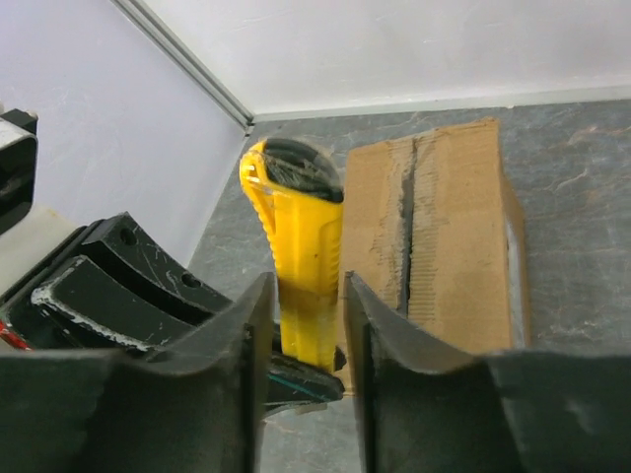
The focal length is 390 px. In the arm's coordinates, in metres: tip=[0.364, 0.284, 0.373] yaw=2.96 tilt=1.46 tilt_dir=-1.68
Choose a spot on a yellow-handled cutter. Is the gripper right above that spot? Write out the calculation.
Yellow-handled cutter: at (290, 181)
Where the gripper would land: (307, 284)
Gap right in the picture ≈ 0.019 m, after correcting for the viewing angle (in raw pixels, the point is left of the landing spot)
Gap up in the picture ≈ 0.015 m
Picture right, in the arm's axes = (cos(yaw), sin(yaw)) = (cos(2.96), sin(2.96)) = (-0.984, 0.181)
Picture up, in the arm's axes = (-sin(yaw), cos(yaw)) = (-0.181, -0.984)
Move = gap right · picture right + gap up · picture up = 0.019 · (-0.984, 0.181) + 0.015 · (-0.181, -0.984) = (-0.021, -0.011) m
Goal = tip + move = (0.364, 0.284) + (-0.021, -0.011) = (0.343, 0.273) m
Distance to move = √((-0.021)² + (-0.011)²) = 0.024 m
Lined up (within 0.02 m)? 0.024 ≥ 0.02, so no
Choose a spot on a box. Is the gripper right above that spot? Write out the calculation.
Box: at (432, 234)
Where the gripper would land: (307, 284)
Gap right in the picture ≈ 0.018 m
Gap up in the picture ≈ 0.111 m
Picture right, in the arm's axes = (cos(yaw), sin(yaw)) = (cos(2.96), sin(2.96)) = (-0.984, 0.181)
Picture up, in the arm's axes = (-sin(yaw), cos(yaw)) = (-0.181, -0.984)
Move = gap right · picture right + gap up · picture up = 0.018 · (-0.984, 0.181) + 0.111 · (-0.181, -0.984) = (-0.038, -0.106) m
Goal = tip + move = (0.364, 0.284) + (-0.038, -0.106) = (0.326, 0.178) m
Distance to move = √((-0.038)² + (-0.106)²) = 0.113 m
Lined up (within 0.02 m)? 0.113 ≥ 0.02, so no
